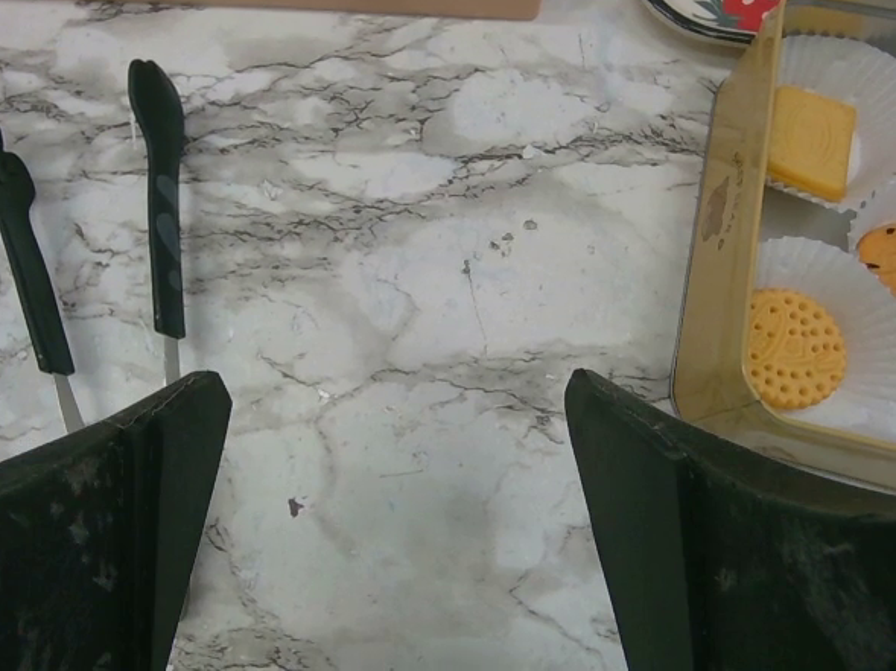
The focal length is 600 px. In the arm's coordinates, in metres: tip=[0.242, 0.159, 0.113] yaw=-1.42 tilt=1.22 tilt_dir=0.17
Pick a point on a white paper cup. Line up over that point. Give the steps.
White paper cup: pixel (816, 268)
Going straight down, the gripper lands at: (414, 441)
Gap right in the image ~ 0.161 m
Gap up in the image ~ 0.062 m
Image right, in the arm's axes = (cos(yaw), sin(yaw)) = (cos(-1.42), sin(-1.42)) = (0.150, -0.989)
Image up, in the arm's axes = (-sin(yaw), cos(yaw)) = (0.989, 0.150)
Move = gap right * image right + gap up * image up = 0.161 * (0.150, -0.989) + 0.062 * (0.989, 0.150) = (0.085, -0.150) m
New position = tip + move = (0.242, 0.159) + (0.085, -0.150) = (0.327, 0.009) m
Distance to move = sqrt(0.085**2 + (-0.150)**2) = 0.172 m
Lined up already (within 0.02 m)? 0.172 >= 0.02, so no
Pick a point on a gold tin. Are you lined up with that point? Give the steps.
Gold tin: pixel (715, 397)
Going straight down, the gripper lands at: (414, 441)
Gap right in the image ~ 0.109 m
Gap up in the image ~ 0.009 m
Image right, in the arm's axes = (cos(yaw), sin(yaw)) = (cos(-1.42), sin(-1.42)) = (0.150, -0.989)
Image up, in the arm's axes = (-sin(yaw), cos(yaw)) = (0.989, 0.150)
Move = gap right * image right + gap up * image up = 0.109 * (0.150, -0.989) + 0.009 * (0.989, 0.150) = (0.025, -0.106) m
New position = tip + move = (0.242, 0.159) + (0.025, -0.106) = (0.267, 0.053) m
Distance to move = sqrt(0.025**2 + (-0.106)**2) = 0.109 m
Lined up (within 0.02 m)? 0.109 >= 0.02, so no
